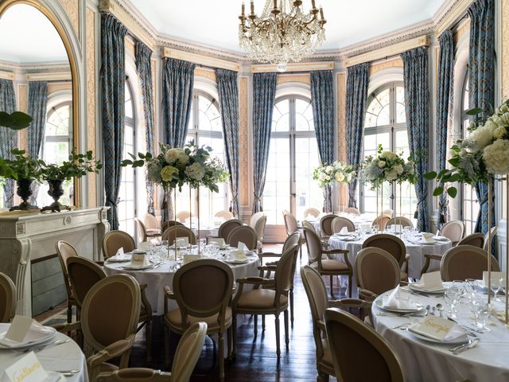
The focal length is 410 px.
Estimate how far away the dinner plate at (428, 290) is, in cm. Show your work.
Edges: (407, 287), (445, 290)
Physical size across the view ≈ 27.2 cm
Apparent size = sqrt((445 - 407)^2 + (290 - 287)^2) = 38 px
Depth = focal length * physical size / apparent size = 410 * 27.2 / 38 = 293.5 cm
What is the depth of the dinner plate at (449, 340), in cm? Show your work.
Edges: (408, 333), (469, 338)
Physical size across the view ≈ 29.6 cm
Apparent size = sqrt((469 - 408)^2 + (338 - 333)^2) = 61 px
Depth = focal length * physical size / apparent size = 410 * 29.6 / 61 = 199.0 cm
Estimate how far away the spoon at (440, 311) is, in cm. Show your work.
Edges: (439, 303), (439, 316)
Physical size across the view ≈ 8.0 cm
Apparent size = 316 - 303 = 13 px
Depth = focal length * physical size / apparent size = 410 * 8.0 / 13 = 252.3 cm
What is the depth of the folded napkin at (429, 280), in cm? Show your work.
Edges: (417, 284), (442, 284)
Physical size across the view ≈ 18.0 cm
Apparent size = 442 - 417 = 25 px
Depth = focal length * physical size / apparent size = 410 * 18.0 / 25 = 295.2 cm
